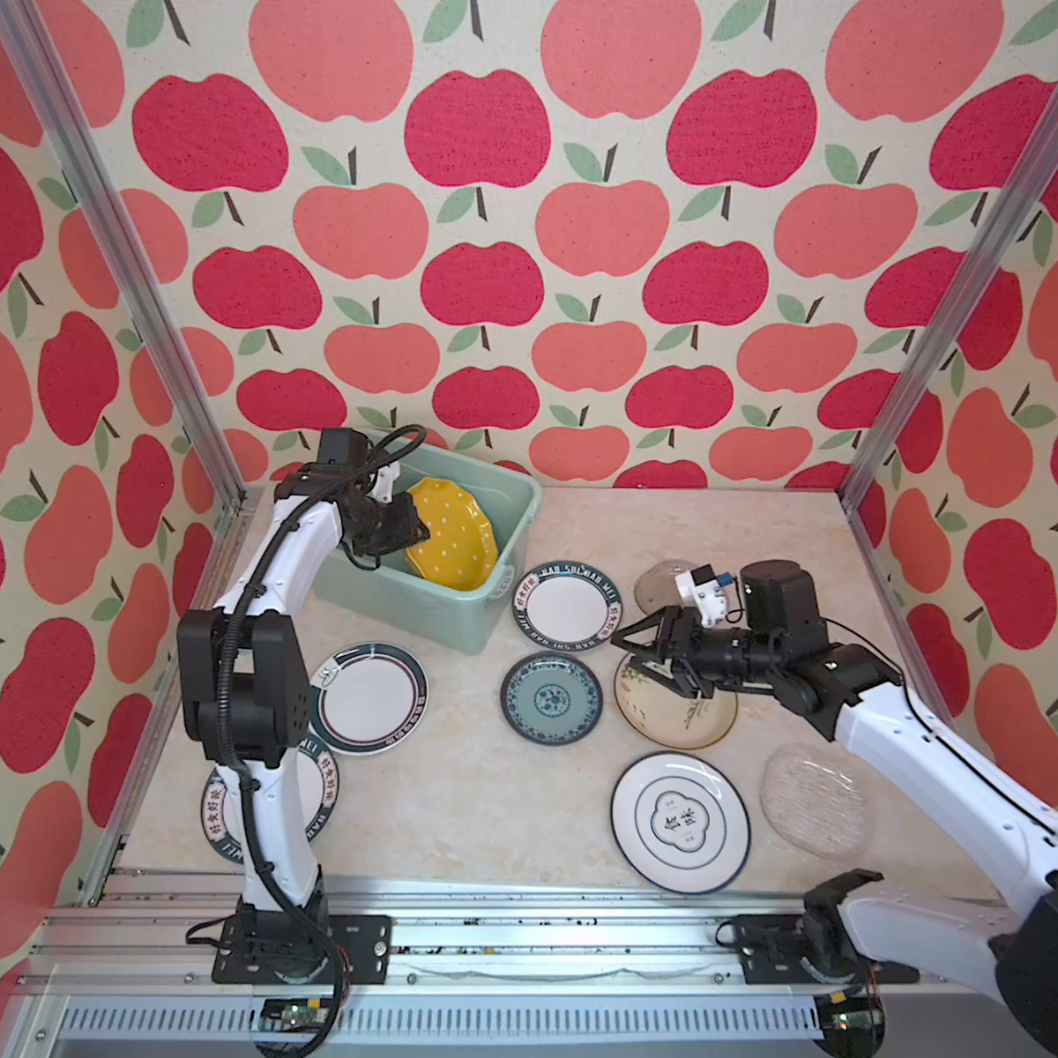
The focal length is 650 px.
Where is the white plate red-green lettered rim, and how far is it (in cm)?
(559, 606), 107.4 cm
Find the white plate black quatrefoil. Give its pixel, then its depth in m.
(680, 820), 0.846 m
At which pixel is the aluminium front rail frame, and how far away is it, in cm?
(484, 964), 75.2 cm
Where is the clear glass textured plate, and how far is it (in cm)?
(817, 801), 86.9 cm
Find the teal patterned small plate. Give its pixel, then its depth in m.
(552, 698), 0.960 m
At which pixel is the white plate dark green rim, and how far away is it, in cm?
(377, 696), 95.4 cm
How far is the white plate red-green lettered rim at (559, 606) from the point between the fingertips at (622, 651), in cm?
30.5
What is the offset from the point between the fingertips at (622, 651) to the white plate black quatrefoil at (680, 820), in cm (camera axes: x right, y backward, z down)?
8.8, -7.1, 23.2
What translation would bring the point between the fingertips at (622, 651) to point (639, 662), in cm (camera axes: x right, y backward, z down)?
2.2, -1.1, 1.6
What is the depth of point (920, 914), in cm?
56.5
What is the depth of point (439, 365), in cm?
107.3
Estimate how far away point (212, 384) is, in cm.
108.7
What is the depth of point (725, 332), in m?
1.036
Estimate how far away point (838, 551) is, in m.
1.151
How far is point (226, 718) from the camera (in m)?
0.491
